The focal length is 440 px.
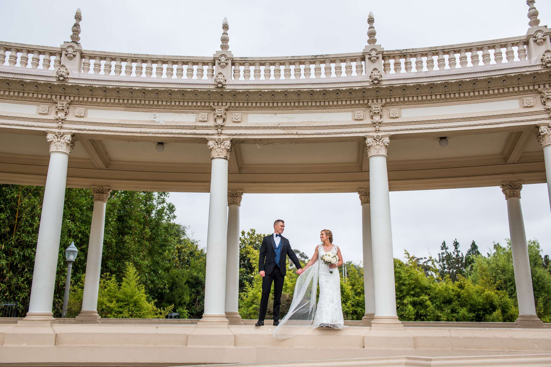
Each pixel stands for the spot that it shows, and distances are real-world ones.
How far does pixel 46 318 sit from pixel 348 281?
61.1 feet

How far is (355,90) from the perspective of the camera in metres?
12.6

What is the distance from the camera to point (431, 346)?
33.0 ft

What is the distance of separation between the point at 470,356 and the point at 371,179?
6743 mm

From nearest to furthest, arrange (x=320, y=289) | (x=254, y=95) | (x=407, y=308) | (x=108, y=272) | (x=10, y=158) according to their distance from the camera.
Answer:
1. (x=320, y=289)
2. (x=254, y=95)
3. (x=10, y=158)
4. (x=407, y=308)
5. (x=108, y=272)

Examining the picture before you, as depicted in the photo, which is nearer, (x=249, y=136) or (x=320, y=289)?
(x=320, y=289)

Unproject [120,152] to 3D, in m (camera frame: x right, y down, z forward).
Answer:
(-5.53, -1.09, 15.88)

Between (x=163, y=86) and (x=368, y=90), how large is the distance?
5.84m

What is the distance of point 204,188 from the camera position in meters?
17.3

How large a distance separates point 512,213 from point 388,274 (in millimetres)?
6889

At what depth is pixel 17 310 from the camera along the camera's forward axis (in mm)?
26953

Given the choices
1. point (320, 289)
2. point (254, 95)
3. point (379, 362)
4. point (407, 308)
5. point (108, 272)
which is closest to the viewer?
point (379, 362)

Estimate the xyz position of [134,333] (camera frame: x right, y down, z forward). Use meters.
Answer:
(-3.38, 3.59, 10.65)

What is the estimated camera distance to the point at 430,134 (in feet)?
40.7

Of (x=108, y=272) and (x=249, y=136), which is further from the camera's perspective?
(x=108, y=272)

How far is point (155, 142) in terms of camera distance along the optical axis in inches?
582

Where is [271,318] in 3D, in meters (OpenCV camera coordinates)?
(-0.18, 6.79, 22.42)

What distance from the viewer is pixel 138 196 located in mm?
35312

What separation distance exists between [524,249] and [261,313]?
9.80 m

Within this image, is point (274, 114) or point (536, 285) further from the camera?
point (536, 285)

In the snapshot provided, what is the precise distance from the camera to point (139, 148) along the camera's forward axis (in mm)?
15359

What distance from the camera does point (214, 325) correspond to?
11180mm

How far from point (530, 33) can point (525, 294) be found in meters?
8.30
